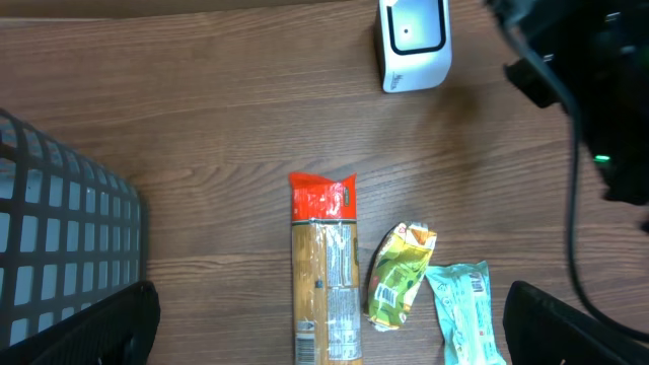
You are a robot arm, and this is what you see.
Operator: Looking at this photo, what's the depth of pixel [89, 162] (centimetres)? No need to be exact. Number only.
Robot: 34
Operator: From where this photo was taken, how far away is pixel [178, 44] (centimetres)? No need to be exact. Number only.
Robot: 51
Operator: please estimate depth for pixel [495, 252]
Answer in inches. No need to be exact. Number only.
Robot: 17
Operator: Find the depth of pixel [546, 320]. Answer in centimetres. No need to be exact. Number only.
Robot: 7
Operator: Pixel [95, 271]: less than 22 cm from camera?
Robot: no
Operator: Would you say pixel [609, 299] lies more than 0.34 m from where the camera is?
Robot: yes
